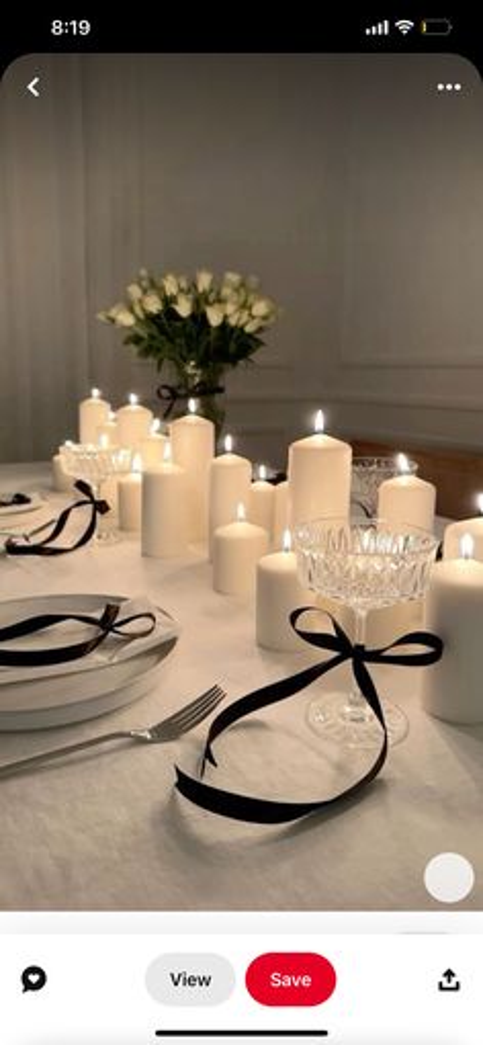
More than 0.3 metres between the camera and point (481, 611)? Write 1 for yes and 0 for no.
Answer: 1
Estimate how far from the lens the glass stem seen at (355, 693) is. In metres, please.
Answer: 0.809 metres.
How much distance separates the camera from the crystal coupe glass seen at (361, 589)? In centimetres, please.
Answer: 80.1 centimetres.
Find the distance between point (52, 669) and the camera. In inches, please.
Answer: 31.8 inches.
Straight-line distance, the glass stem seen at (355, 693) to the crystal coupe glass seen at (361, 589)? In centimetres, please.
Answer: 7.1 centimetres.
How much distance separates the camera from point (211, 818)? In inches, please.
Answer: 27.0 inches.
